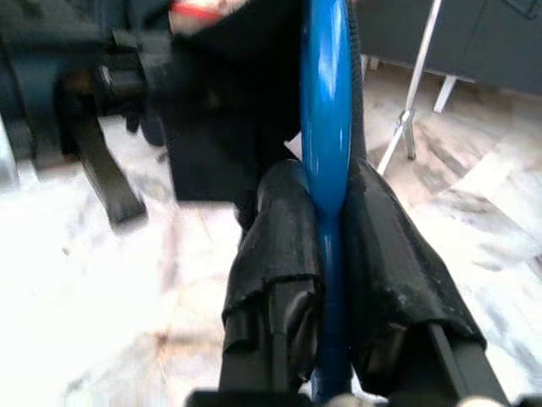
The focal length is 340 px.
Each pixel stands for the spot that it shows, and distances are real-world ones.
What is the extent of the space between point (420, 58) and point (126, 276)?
101.9cm

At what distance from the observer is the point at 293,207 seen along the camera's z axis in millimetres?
67

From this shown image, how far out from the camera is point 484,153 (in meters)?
1.32

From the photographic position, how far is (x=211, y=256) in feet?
3.45

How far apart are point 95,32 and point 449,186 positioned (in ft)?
4.18

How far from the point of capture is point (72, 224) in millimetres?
1145

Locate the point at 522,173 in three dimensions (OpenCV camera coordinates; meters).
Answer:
(0.915, -0.094, 1.245)

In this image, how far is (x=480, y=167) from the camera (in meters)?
1.27

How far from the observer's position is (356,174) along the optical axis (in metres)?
0.08

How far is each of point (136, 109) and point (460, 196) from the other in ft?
4.09

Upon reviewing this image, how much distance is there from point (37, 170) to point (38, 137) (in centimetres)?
1.5

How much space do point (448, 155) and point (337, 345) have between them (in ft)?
4.69

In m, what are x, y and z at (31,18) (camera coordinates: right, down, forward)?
(-0.083, -0.063, 0.119)

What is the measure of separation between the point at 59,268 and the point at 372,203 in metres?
1.19

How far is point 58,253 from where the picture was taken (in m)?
1.07

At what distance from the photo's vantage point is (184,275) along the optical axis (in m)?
1.01

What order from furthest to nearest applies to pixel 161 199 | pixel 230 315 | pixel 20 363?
pixel 161 199 > pixel 20 363 > pixel 230 315

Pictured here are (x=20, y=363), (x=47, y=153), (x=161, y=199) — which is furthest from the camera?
(x=161, y=199)

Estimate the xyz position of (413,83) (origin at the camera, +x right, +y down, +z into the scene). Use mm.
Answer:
(388, -316, 934)

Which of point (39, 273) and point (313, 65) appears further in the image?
point (39, 273)

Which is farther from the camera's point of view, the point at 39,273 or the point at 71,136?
the point at 39,273

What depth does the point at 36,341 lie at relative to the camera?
90.2 centimetres

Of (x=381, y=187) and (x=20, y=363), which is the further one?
(x=20, y=363)
